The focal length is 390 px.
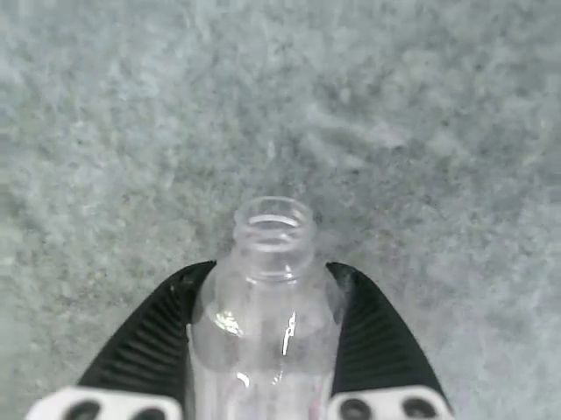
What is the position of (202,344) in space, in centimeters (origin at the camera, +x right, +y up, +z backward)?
(-2.3, -3.6, -10.7)

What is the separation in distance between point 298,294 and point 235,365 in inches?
1.03

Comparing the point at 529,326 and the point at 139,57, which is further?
the point at 529,326

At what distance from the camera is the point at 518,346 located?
0.146m

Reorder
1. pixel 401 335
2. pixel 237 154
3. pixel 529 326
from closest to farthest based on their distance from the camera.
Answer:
pixel 401 335 → pixel 237 154 → pixel 529 326

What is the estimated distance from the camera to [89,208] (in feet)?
0.418

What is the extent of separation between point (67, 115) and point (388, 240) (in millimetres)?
105

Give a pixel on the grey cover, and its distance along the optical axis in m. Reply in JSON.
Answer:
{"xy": [437, 106], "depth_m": 0.112}

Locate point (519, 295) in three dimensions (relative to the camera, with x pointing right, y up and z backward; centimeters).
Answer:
(7.9, -2.9, -13.7)

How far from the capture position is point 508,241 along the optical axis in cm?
12.8

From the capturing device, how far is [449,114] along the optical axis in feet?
0.368

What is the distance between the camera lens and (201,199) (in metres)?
0.125

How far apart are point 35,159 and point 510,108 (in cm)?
14.0

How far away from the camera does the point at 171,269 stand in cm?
13.6

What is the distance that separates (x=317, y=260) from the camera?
13.0 centimetres

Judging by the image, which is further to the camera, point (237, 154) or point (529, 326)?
point (529, 326)

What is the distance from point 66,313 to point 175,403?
0.301 ft

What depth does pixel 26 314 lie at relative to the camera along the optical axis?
0.147 metres
